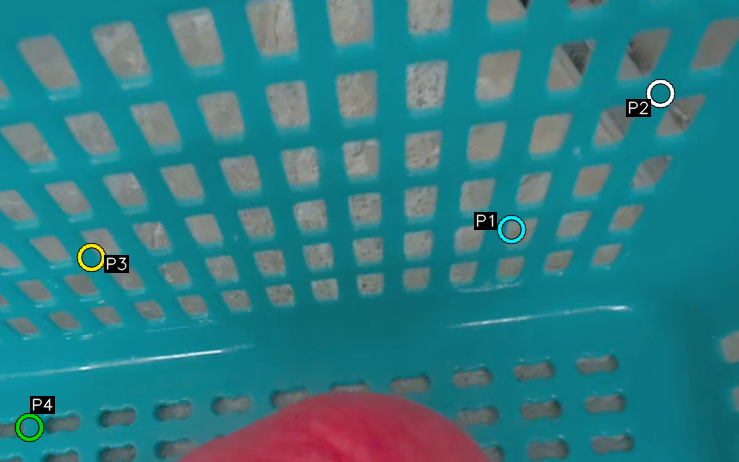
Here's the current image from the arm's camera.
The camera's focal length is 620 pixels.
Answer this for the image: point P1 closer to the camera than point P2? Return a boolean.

False

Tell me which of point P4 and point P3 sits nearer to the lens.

Point P3.

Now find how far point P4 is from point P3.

About 6.2 cm.

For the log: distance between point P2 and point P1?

About 4.5 cm.

